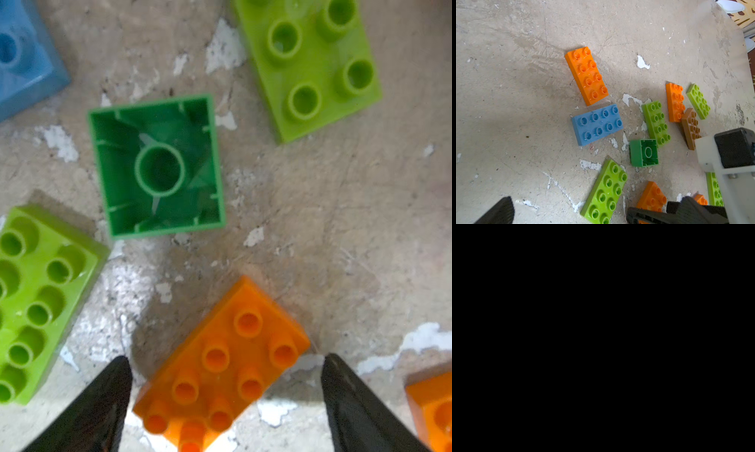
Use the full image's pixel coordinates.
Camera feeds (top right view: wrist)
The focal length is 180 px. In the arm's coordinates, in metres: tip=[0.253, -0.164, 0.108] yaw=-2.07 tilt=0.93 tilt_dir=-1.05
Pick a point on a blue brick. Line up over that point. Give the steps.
Blue brick: at (597, 125)
Going straight down, the gripper lands at: (540, 187)
Gap right in the picture ≈ 0.057 m
Gap up in the picture ≈ 0.061 m
Picture right, in the arm's axes = (cos(yaw), sin(yaw)) = (cos(-2.07), sin(-2.07)) = (-0.479, -0.878)
Picture up, in the arm's axes = (-sin(yaw), cos(yaw)) = (0.878, -0.479)
Move = gap right × picture right + gap up × picture up = 0.057 × (-0.479, -0.878) + 0.061 × (0.878, -0.479) = (0.026, -0.079) m
Goal = tip + move = (0.253, -0.164) + (0.026, -0.079) = (0.279, -0.243) m
Distance to move = √(0.026² + (-0.079)²) = 0.083 m
Already lined up (within 0.02 m)? 0.083 ≥ 0.02, so no
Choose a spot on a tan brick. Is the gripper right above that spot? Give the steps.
Tan brick: at (691, 127)
Going straight down, the gripper lands at: (540, 187)
Gap right in the picture ≈ 0.238 m
Gap up in the picture ≈ 0.073 m
Picture right, in the arm's axes = (cos(yaw), sin(yaw)) = (cos(-2.07), sin(-2.07)) = (-0.479, -0.878)
Picture up, in the arm's axes = (-sin(yaw), cos(yaw)) = (0.878, -0.479)
Move = gap right × picture right + gap up × picture up = 0.238 × (-0.479, -0.878) + 0.073 × (0.878, -0.479) = (-0.050, -0.244) m
Goal = tip + move = (0.253, -0.164) + (-0.050, -0.244) = (0.203, -0.408) m
Distance to move = √((-0.050)² + (-0.244)²) = 0.249 m
Lined up (within 0.02 m)? 0.249 ≥ 0.02, so no
